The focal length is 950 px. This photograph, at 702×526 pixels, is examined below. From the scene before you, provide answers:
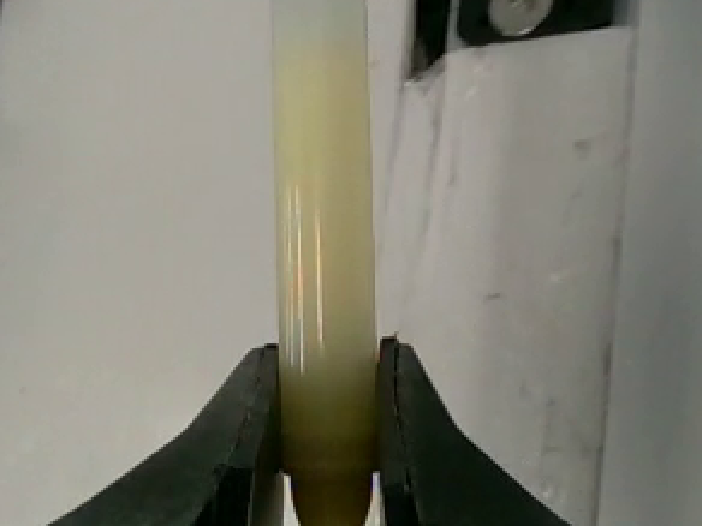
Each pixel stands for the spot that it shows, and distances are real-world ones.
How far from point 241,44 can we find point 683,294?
28.7cm

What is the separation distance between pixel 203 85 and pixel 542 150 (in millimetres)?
226

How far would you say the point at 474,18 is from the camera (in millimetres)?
410

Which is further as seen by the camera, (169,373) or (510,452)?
(169,373)

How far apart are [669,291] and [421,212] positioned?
11.8cm

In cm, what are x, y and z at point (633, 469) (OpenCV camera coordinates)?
(9.9, 7.2, 33.1)

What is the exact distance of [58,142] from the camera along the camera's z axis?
61.2 cm

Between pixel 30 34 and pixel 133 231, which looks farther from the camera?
pixel 30 34

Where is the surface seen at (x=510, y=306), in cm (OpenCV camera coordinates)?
(6.3, 1.7, 37.4)

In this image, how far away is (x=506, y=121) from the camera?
39.3 cm

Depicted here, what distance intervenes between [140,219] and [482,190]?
0.228 m

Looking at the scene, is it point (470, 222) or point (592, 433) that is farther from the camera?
point (470, 222)

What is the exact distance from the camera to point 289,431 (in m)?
0.129

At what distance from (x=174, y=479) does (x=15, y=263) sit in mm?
560

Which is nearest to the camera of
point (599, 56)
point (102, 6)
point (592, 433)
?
point (592, 433)

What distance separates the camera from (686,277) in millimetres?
333

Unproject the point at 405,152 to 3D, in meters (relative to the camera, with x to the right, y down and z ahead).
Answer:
(0.024, -0.050, 0.429)

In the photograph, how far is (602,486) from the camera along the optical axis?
0.337 metres

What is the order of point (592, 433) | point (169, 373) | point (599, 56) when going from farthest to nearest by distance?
point (169, 373) > point (599, 56) > point (592, 433)

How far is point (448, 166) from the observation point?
1.340 feet

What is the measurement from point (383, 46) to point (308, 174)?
1.111 feet

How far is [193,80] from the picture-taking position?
21.17 inches

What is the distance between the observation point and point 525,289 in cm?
37.1
